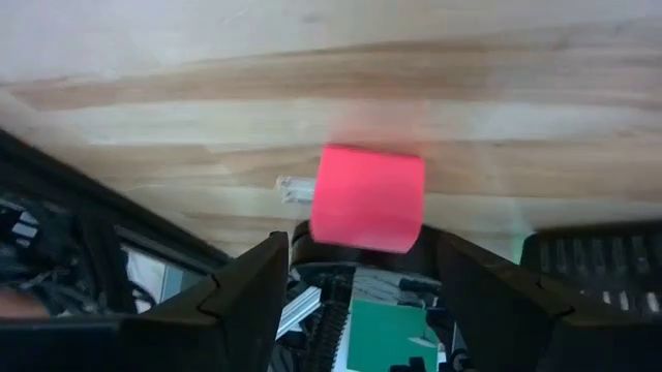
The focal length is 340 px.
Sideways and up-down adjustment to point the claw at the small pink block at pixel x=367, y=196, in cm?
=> 0.2 cm to the right, 0.9 cm up
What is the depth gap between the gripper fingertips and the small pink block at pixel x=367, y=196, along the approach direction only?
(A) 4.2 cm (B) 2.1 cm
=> (B) 2.1 cm
